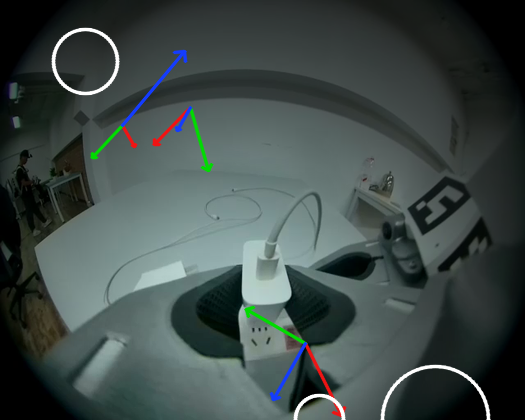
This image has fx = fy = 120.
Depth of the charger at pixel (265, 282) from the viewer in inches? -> 3.4
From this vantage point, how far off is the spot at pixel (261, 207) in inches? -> 16.9
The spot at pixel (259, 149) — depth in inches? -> 36.7
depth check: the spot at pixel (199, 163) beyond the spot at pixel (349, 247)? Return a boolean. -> true
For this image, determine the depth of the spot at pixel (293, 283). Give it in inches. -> 3.2
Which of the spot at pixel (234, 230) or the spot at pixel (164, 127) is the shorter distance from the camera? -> spot at pixel (234, 230)
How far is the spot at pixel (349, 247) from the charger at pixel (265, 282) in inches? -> 5.0
